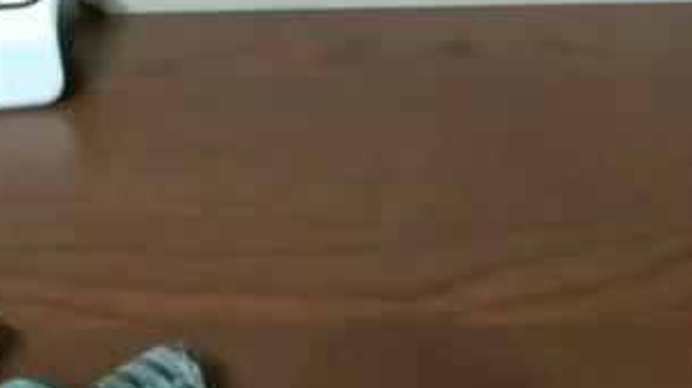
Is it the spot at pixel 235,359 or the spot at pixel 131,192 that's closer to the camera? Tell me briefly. Pretty sure it's the spot at pixel 235,359.
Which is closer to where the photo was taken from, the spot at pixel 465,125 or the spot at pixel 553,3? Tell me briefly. The spot at pixel 465,125 sits closer.
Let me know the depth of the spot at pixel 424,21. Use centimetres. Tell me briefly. Close to 56.5 cm.
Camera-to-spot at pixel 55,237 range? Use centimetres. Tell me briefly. Depth: 36.9 cm.
